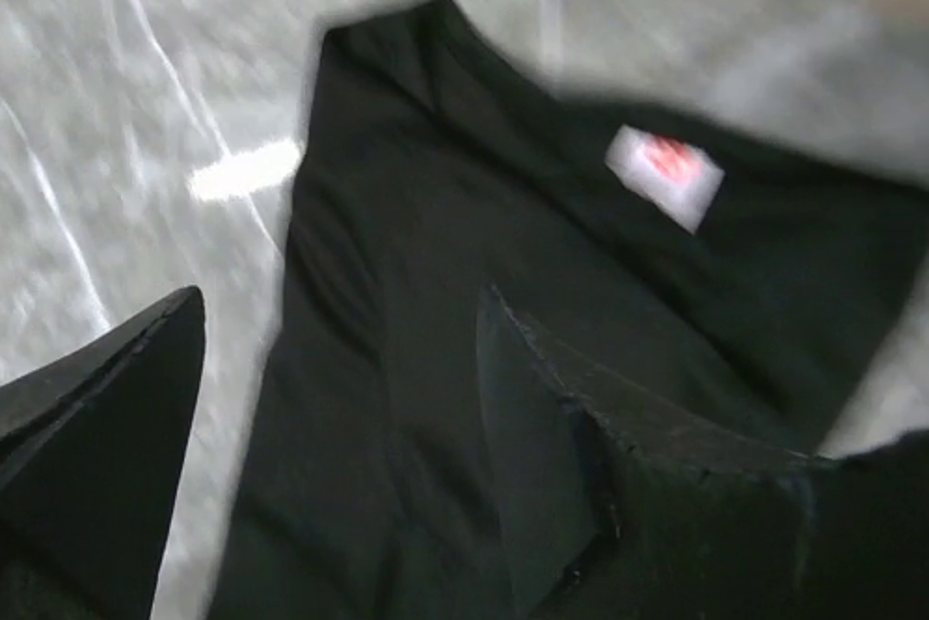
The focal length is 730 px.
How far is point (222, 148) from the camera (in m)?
0.33
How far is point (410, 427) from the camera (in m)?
0.32
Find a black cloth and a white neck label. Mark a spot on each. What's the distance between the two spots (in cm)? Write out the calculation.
Black cloth: pixel (449, 179), depth ≈ 29.6 cm
White neck label: pixel (673, 174), depth ≈ 26.6 cm
Difference in the image plane ≈ 7.8 cm
Depth difference = 29.6 − 26.6 = 3.0 cm
Total distance = √(difference in the image plane² + depth difference²) = √(7.8² + 3.0²) = 8.4 cm
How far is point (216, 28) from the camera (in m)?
0.32
